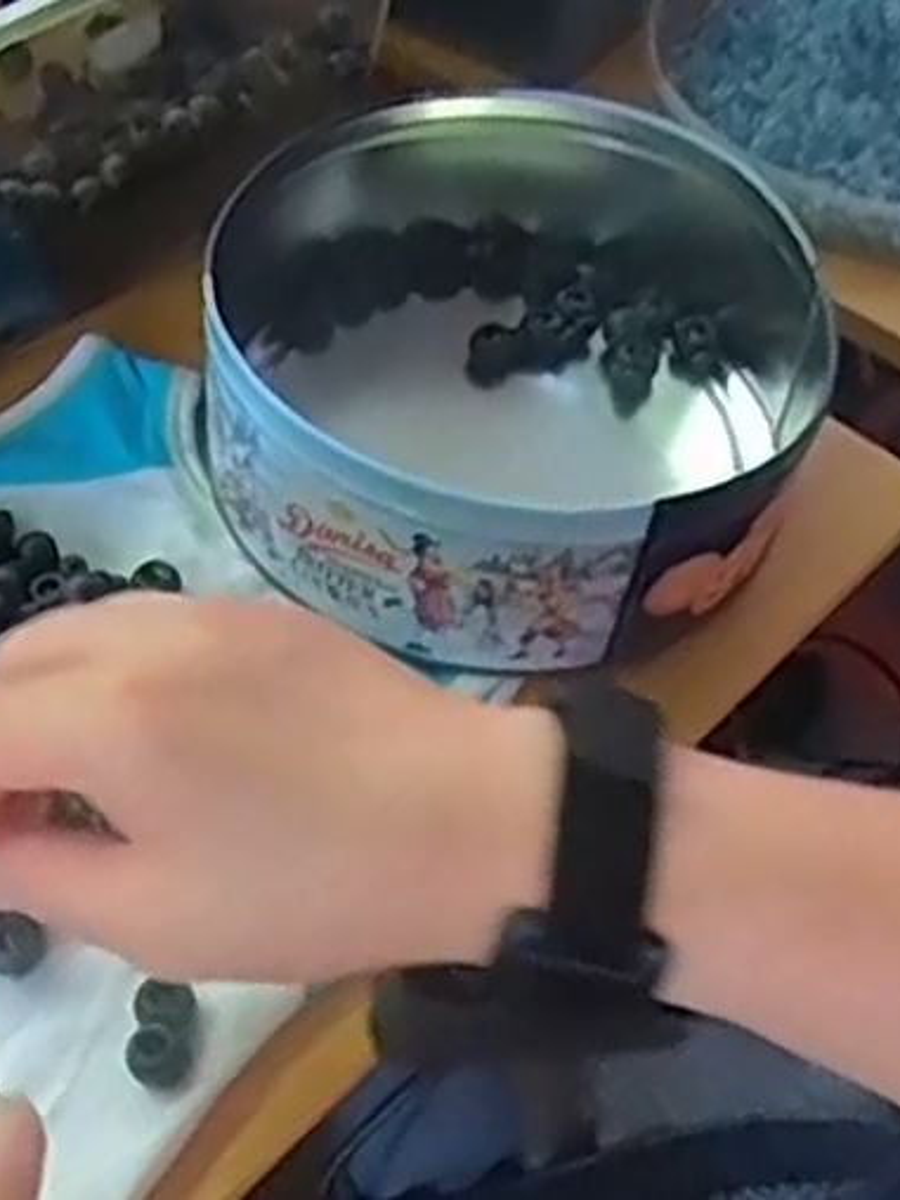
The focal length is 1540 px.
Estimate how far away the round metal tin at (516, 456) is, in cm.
50.3
